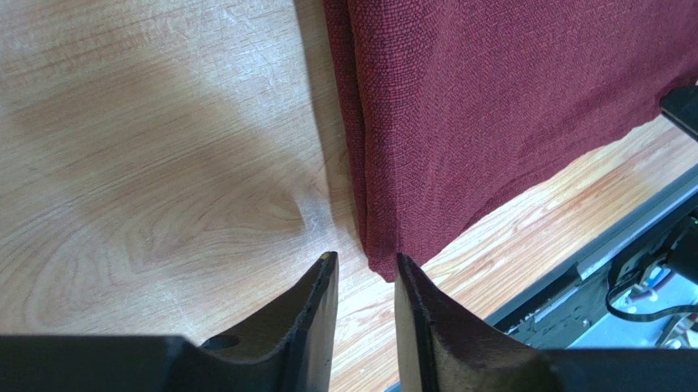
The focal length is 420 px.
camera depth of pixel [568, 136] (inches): 8.1
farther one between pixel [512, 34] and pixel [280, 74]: pixel [512, 34]
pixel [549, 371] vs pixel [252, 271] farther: pixel [252, 271]
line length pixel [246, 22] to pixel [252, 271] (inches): 3.3
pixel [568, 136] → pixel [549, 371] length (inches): 8.0
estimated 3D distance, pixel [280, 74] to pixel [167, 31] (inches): 1.2
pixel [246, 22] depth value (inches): 4.3
